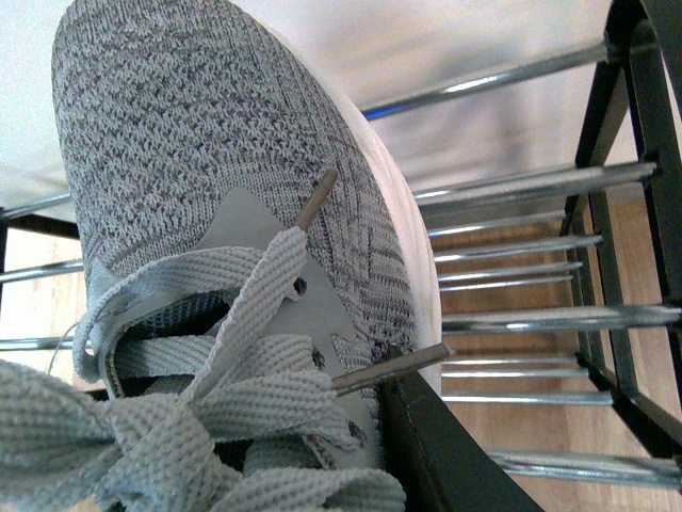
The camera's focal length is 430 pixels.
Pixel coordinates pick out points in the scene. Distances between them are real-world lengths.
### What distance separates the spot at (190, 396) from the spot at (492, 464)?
It's about 1.8 in.

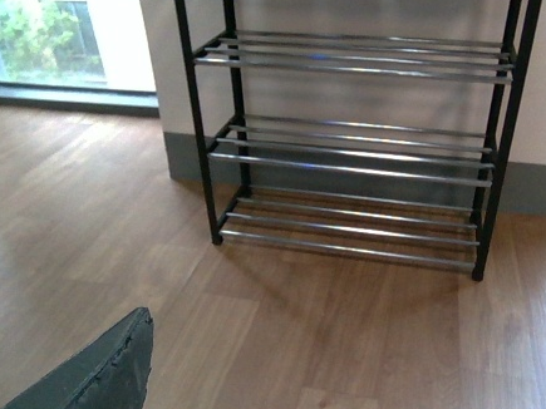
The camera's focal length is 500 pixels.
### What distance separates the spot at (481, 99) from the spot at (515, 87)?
It's about 9.7 in.

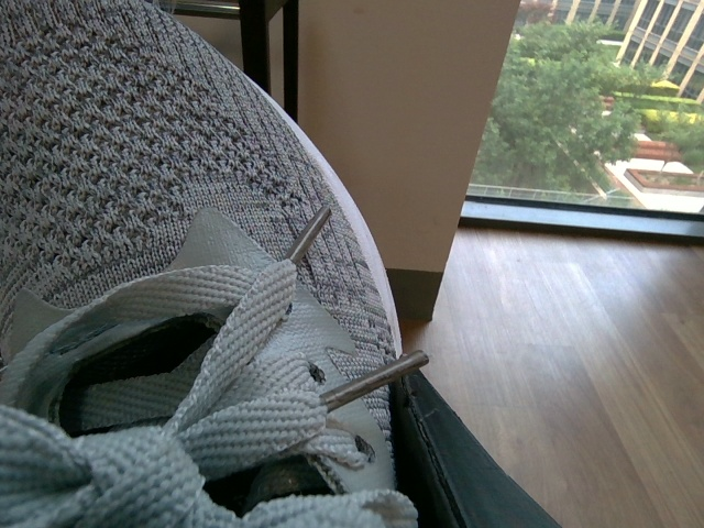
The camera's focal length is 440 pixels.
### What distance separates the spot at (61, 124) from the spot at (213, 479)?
It's about 3.5 in.

